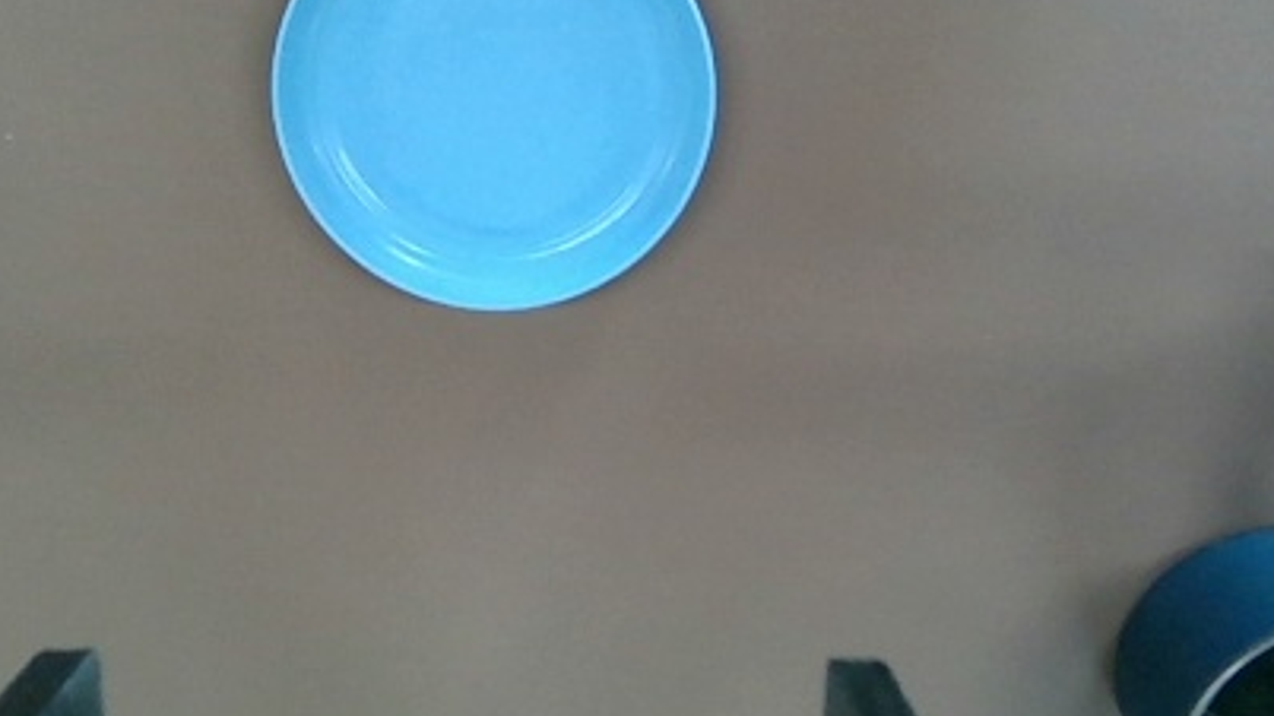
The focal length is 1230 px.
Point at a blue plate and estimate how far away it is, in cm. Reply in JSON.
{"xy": [495, 77], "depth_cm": 56.7}
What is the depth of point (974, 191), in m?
0.58
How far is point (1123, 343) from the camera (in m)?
0.60
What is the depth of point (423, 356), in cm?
60.9
